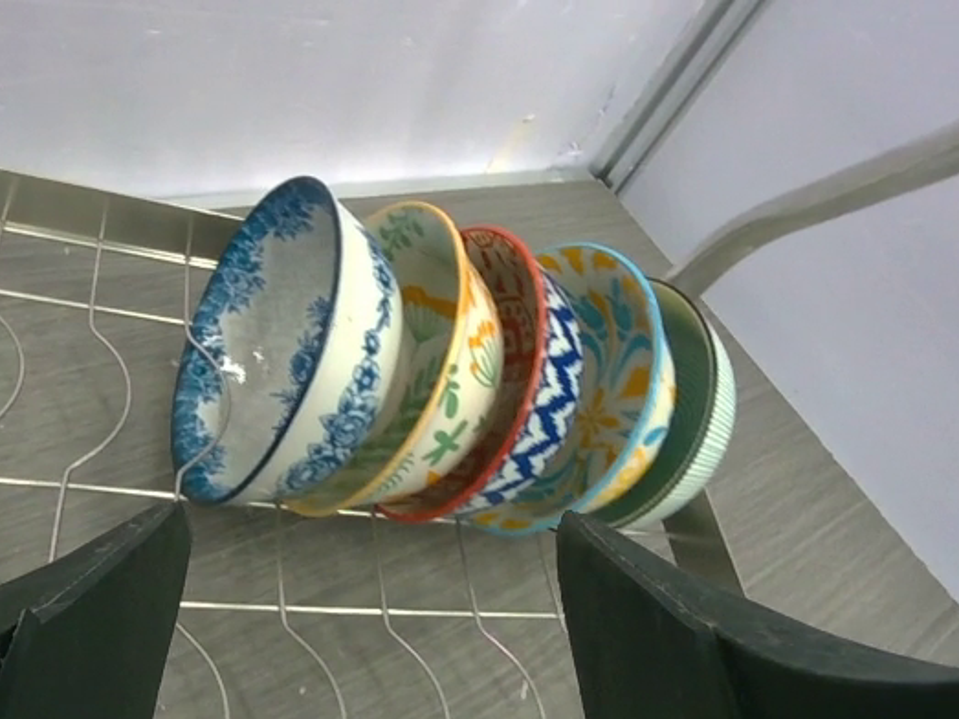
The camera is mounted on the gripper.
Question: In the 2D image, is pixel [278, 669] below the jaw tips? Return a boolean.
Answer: true

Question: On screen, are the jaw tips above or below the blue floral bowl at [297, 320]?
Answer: below

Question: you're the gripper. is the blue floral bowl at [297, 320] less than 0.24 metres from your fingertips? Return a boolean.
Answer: true

